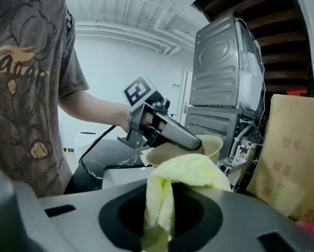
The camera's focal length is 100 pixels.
Operator: Tell me if the bowl at (178,149) is beyond 10cm from the camera. (Y/N)
Robot: Y
Operator: Relative to the camera, is the spot at pixel (125,178) farther off than the spot at pixel (235,99)? (Y/N)
Robot: N
Operator: Estimate, in the real 3D scene, the distance from the bowl at (178,149) to the spot at pixel (235,99). Measure in cm.
Robot: 57
Operator: Could you figure out which of the spot at pixel (76,180) and the spot at pixel (113,167) is farther away?
Robot: spot at pixel (113,167)
Operator: I'd like the distance from the camera to the spot at pixel (107,56). Measure in cm.
Robot: 177
Operator: ok so the spot at pixel (239,54) and the spot at pixel (97,131), which one is further away from the camera in this shot
Robot: spot at pixel (97,131)
